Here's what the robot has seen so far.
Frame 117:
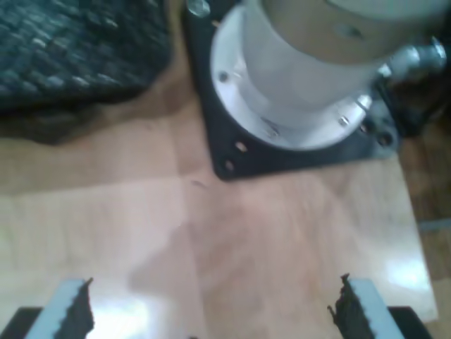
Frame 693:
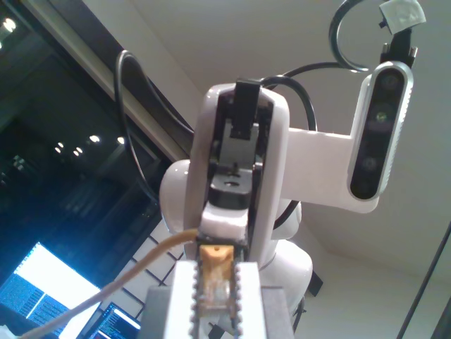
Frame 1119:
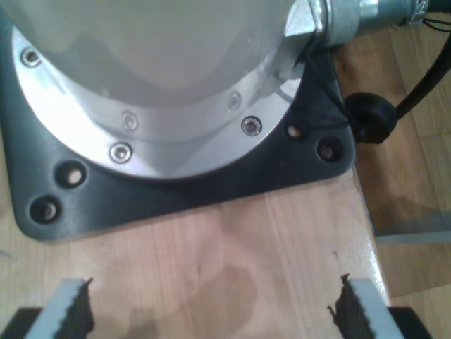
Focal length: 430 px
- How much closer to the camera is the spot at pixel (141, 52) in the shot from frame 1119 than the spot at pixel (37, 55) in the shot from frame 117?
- 14.8cm
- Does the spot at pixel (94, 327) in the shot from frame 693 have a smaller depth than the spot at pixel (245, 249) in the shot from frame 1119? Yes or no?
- no
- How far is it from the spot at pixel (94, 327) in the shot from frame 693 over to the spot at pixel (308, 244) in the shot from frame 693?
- roughly 169.5cm
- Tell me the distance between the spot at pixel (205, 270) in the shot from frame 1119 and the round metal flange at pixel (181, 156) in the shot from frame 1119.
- roughly 5.9cm
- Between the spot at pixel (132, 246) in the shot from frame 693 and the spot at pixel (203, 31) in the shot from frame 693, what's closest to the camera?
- the spot at pixel (203, 31) in the shot from frame 693
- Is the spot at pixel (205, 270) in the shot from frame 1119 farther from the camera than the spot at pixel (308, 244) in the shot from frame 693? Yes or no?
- no
